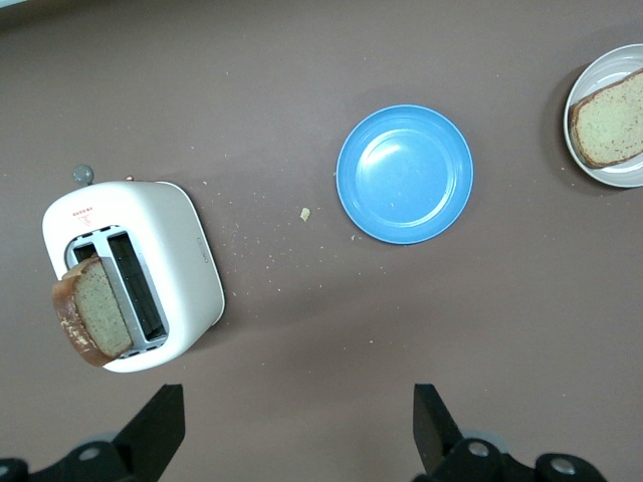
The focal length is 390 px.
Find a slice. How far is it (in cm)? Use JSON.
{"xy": [85, 303], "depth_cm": 38.7}
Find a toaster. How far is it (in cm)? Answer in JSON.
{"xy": [142, 225], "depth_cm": 43.2}
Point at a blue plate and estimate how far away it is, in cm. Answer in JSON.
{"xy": [405, 165], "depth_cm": 57.4}
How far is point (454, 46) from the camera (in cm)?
56.3
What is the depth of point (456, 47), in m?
0.563
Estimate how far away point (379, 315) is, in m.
0.610
